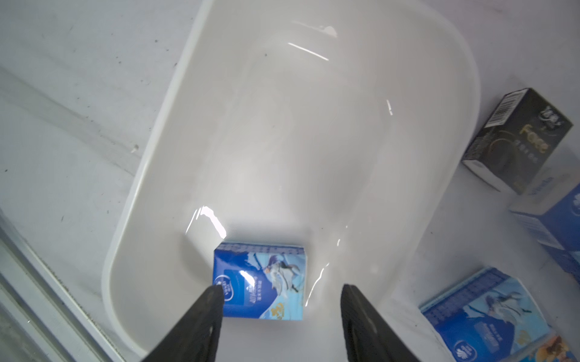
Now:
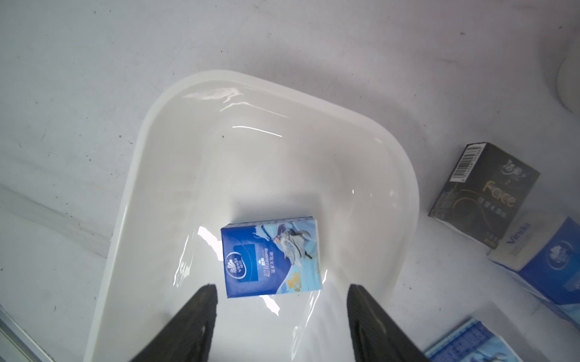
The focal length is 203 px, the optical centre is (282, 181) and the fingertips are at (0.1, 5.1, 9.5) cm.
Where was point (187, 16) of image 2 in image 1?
out of view
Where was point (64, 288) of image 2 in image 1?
[75, 198]
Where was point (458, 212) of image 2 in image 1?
[493, 153]
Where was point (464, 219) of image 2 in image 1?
[497, 160]
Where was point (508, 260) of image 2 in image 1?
[530, 207]
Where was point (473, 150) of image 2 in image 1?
[513, 97]
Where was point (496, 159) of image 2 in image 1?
[535, 105]
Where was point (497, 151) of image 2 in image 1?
[537, 97]
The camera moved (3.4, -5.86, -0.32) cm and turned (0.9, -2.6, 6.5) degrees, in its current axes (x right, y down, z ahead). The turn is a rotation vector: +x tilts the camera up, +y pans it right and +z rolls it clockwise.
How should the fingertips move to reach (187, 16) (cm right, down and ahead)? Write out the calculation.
Same point in image 1: out of view, so can't triangulate
Estimated depth ≈ 17.1 cm
Right of the camera ≈ -8.0 cm
Down from the camera ≈ -13.0 cm
From the fingertips = (right, down, depth) − fingertips = (-8.0, -13.0, 17.1) − (0.1, 5.1, 9.5) = (-8.1, -18.1, 7.6) cm
Between the fingers? no
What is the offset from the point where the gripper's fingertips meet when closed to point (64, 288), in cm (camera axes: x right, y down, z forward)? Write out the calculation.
Same point in image 1: (75, 198)
Lens distortion: small, but non-square pixels can throw off triangulation
Estimated depth ≈ 19.5 cm
Right of the camera ≈ -21.0 cm
Down from the camera ≈ 9.6 cm
From the fingertips = (right, down, depth) − fingertips = (-21.0, 9.6, 19.5) − (0.1, 5.1, 9.5) = (-21.1, 4.5, 10.0) cm
Between the fingers? no
